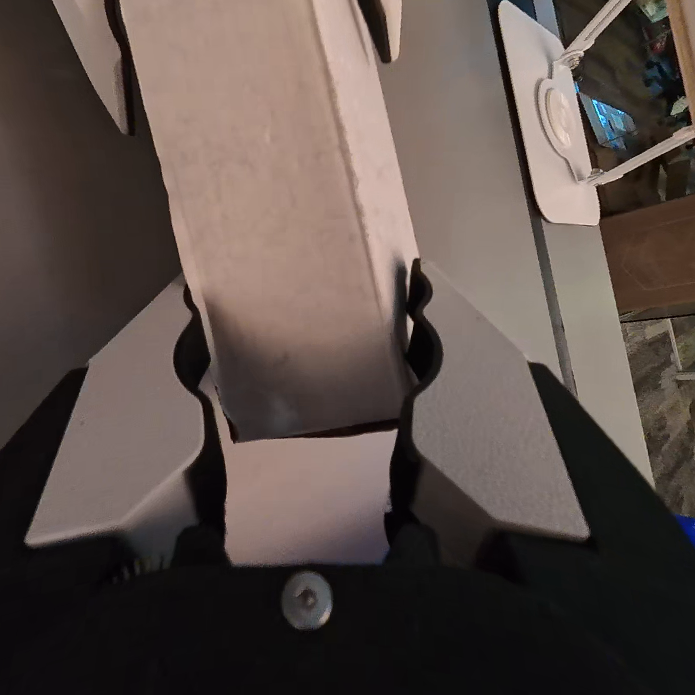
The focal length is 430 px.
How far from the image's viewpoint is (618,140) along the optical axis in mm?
2733

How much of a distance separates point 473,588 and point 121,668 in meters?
0.040

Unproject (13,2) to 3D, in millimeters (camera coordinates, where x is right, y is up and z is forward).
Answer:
(-120, 124, 132)

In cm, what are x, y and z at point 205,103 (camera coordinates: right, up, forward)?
(-3.7, 6.3, 10.1)

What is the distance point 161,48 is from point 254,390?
0.305 ft

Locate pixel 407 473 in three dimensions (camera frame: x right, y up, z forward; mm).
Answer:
(10, -21, 77)

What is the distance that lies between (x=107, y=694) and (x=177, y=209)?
0.097m

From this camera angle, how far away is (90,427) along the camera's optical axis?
75mm

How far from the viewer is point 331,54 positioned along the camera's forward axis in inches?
3.81

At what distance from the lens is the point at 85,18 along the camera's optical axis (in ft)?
0.350

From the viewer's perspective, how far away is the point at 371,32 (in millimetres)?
149

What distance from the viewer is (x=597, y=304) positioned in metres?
0.481

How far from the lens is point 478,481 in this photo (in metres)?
0.072

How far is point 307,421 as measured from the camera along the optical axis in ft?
0.387

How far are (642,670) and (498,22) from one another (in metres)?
0.502

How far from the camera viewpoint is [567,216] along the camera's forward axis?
44.6cm
